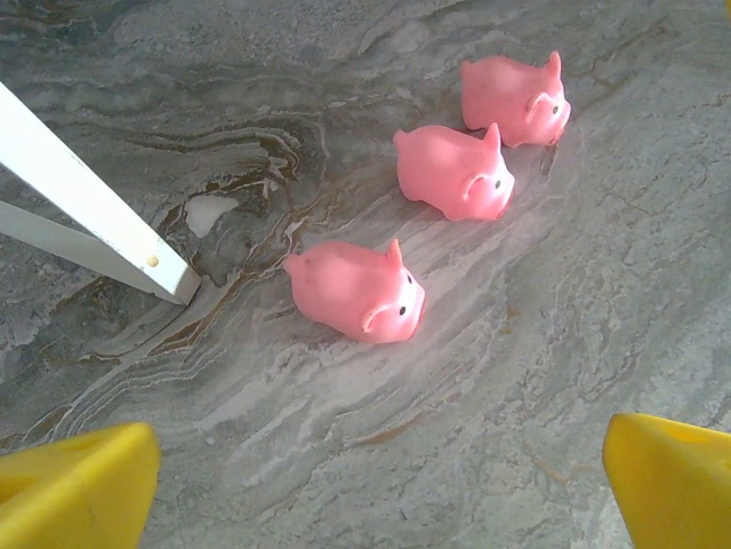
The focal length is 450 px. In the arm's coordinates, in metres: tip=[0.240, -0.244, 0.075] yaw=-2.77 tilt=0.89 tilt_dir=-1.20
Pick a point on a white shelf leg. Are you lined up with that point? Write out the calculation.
White shelf leg: pixel (31, 151)
Spot straight below the gripper: (377, 459)
Gap right in the image: about -0.070 m
Gap up in the image: about 0.052 m
Image right, in the arm's axes = (cos(yaw), sin(yaw)) = (cos(-2.77), sin(-2.77)) = (-0.932, -0.363)
Image up, in the arm's axes = (-sin(yaw), cos(yaw)) = (0.363, -0.932)
Move = gap right * image right + gap up * image up = -0.070 * (-0.932, -0.363) + 0.052 * (0.363, -0.932) = (0.084, -0.023) m
Target = tip + move = (0.240, -0.244) + (0.084, -0.023) = (0.324, -0.267) m
Distance to move = sqrt(0.084^2 + (-0.023)^2) = 0.087 m
Lined up (within 0.02 m)? 0.087 >= 0.02, so no
